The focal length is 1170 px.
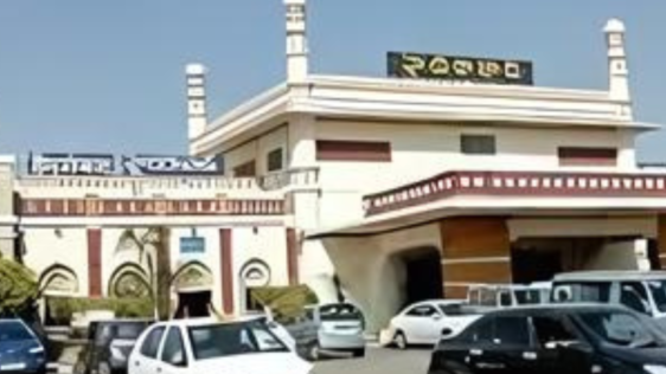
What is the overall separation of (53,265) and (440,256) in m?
13.7

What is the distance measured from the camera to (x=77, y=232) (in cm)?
4202

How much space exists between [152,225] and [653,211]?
17.9 meters

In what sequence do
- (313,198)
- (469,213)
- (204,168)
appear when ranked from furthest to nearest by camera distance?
(204,168), (313,198), (469,213)

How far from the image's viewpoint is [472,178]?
3680 centimetres

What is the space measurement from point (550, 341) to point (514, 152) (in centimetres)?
3498

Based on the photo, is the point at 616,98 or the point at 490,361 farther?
the point at 616,98

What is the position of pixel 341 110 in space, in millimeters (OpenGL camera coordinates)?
(341, 2904, -44423)

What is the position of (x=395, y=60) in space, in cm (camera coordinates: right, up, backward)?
(271, 549, -5087)

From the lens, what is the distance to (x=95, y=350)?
29.1 meters

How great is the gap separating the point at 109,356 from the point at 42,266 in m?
13.9

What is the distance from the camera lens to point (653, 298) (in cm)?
1940

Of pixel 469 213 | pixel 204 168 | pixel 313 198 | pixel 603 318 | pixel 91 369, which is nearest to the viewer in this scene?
pixel 603 318

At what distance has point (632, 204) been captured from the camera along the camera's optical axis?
39.3 metres

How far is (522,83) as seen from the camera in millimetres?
54539

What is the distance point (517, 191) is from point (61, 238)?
16244 millimetres

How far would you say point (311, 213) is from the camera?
43.8 meters

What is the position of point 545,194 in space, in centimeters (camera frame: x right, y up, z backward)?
(704, -25, -3846)

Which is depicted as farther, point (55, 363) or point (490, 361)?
point (55, 363)

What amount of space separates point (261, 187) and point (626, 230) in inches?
565

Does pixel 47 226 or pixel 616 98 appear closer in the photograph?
pixel 47 226

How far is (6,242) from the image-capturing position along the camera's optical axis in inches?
1578

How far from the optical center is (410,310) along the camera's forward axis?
1338 inches
